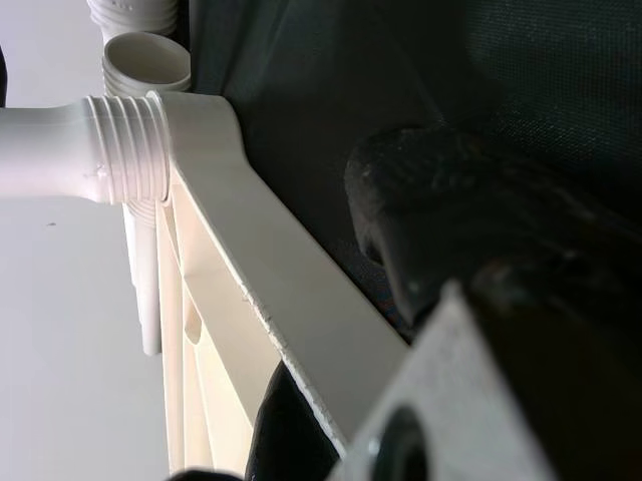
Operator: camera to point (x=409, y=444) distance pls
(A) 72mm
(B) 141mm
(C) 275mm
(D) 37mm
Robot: (A)
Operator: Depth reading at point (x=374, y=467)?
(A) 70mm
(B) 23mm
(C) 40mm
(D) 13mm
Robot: (A)
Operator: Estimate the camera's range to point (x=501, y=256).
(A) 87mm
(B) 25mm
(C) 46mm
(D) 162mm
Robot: (A)
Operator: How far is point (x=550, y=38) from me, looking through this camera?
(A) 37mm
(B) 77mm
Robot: (B)
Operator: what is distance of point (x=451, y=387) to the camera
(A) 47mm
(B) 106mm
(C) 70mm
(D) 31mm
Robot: (C)
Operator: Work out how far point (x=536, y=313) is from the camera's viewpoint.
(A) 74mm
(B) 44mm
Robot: (A)
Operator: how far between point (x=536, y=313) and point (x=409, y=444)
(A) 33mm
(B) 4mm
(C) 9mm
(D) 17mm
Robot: (A)
